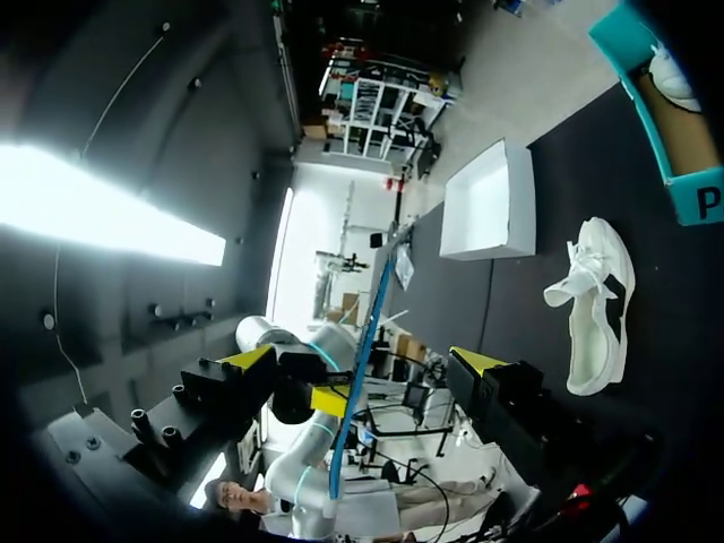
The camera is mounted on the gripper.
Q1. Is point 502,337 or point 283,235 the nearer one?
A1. Point 502,337 is closer to the camera.

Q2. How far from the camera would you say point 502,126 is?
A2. I'd say 1.62 meters.

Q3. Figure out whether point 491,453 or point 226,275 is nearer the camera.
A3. Point 491,453 sits closer.

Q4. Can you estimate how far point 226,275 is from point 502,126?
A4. Approximately 4.63 meters.

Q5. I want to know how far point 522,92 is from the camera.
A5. It's roughly 1.27 meters from the lens.

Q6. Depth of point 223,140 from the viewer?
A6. I'd estimate 2.72 meters.

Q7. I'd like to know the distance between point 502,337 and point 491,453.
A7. Straight line: 1.40 meters.

